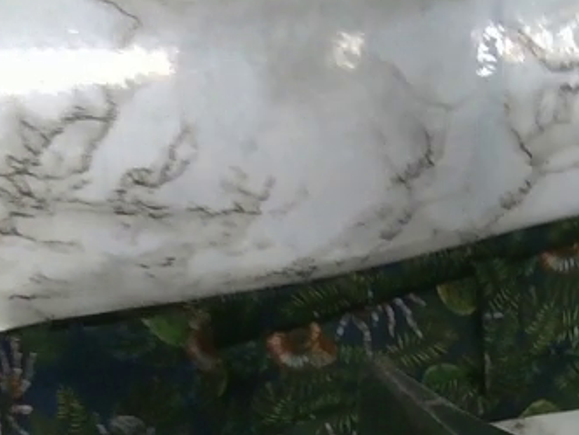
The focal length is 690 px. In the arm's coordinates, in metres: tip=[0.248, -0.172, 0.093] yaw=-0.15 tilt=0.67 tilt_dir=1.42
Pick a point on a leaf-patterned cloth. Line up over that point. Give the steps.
Leaf-patterned cloth: at (124, 411)
Going straight down, the gripper lands at: (178, 331)
Error right in the picture ≈ -0.015 m
Error up in the picture ≈ -0.021 m
Picture right, in the arm's axes = (cos(yaw), sin(yaw)) = (cos(-0.15), sin(-0.15)) = (0.989, -0.149)
Picture up, in the arm's axes = (-sin(yaw), cos(yaw)) = (0.149, 0.989)
Move = error right × picture right + error up × picture up = -0.015 × (0.989, -0.149) + (-0.021) × (0.149, 0.989) = (-0.018, -0.019) m
Target = tip + move = (0.248, -0.172) + (-0.018, -0.019) = (0.230, -0.191) m
Length of the move = √((-0.018)² + (-0.019)²) = 0.026 m
Already lined up (within 0.02 m)? 0.026 ≥ 0.02, so no
